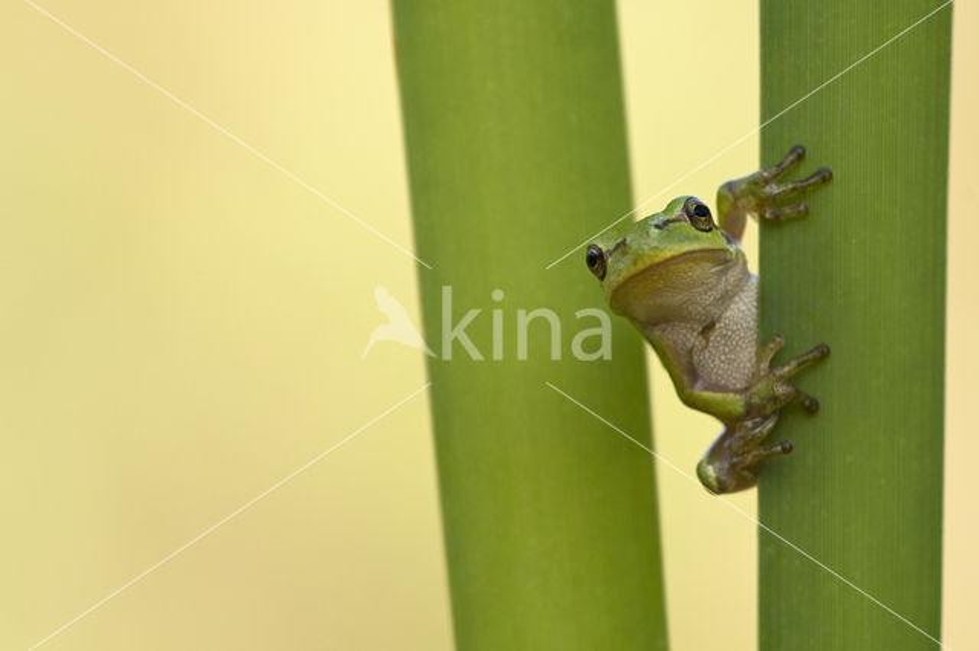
The distance between the camera and the frog near (713, 310) comes out to 6.2 inches.
Measured from the camera, the spot at (608, 213) is 4.7 inches away.
The spot at (511, 42) and the frog near (713, 310) are 2.0 inches apart.
From the camera, the spot at (696, 60) is more distant than the spot at (511, 42) by 3.0 inches.
In this image, the depth of the spot at (459, 92) is roughly 4.6 inches.
